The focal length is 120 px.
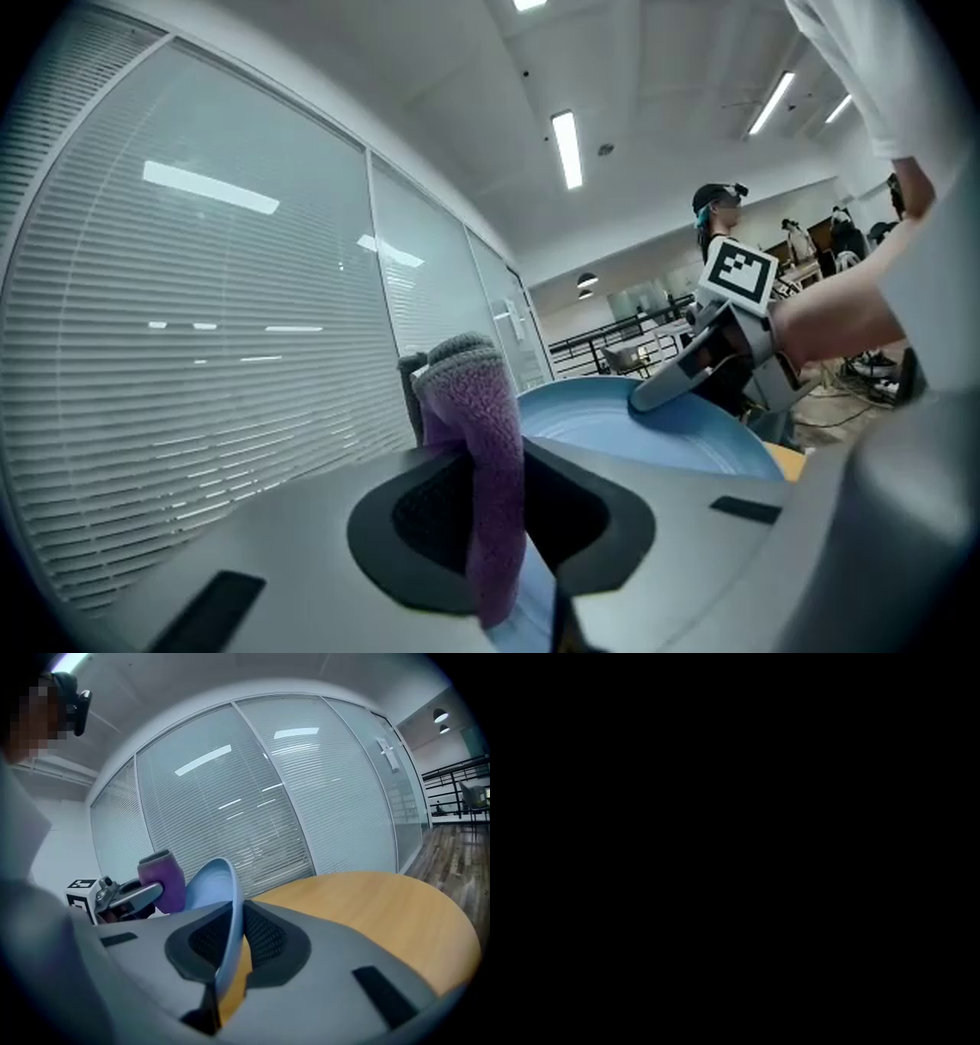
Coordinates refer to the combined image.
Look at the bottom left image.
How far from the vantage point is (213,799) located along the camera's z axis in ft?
2.51

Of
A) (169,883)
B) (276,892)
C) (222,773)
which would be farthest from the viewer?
(222,773)

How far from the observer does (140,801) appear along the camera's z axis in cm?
77.3

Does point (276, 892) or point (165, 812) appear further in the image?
point (165, 812)

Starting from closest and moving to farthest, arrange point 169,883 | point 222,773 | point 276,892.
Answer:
point 169,883 → point 276,892 → point 222,773

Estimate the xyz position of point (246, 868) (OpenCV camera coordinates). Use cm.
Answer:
(2.2, 15.7, 79.1)

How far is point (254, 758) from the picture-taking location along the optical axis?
0.72m

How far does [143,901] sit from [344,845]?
1128mm

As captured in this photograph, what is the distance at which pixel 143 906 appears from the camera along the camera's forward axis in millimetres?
150

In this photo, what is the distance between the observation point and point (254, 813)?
760 millimetres

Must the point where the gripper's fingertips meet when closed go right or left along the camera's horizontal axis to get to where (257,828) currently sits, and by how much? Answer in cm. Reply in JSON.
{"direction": "right", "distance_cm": 10.1}

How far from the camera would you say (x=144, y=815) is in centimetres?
79.9

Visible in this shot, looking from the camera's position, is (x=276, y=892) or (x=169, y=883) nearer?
(x=169, y=883)

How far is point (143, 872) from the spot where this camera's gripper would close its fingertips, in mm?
184

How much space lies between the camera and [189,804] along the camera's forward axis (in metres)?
0.78

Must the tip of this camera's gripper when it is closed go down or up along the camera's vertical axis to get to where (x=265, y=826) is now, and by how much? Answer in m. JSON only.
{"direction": "up", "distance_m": 0.179}

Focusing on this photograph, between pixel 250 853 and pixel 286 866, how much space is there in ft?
0.90

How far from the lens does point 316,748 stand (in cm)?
68.3

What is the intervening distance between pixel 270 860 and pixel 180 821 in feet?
2.33

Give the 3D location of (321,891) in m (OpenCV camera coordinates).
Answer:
(0.390, 0.227, 0.490)

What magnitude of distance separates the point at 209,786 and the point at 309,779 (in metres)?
0.73

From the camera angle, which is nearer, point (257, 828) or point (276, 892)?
point (276, 892)

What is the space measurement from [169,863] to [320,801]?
94.6cm

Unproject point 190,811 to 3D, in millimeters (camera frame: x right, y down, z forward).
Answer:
(-382, -247, 779)

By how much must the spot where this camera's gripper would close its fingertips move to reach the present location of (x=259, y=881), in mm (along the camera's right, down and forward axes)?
(117, 200, 687)

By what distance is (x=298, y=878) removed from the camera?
0.78 meters

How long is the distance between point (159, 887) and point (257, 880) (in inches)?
27.07
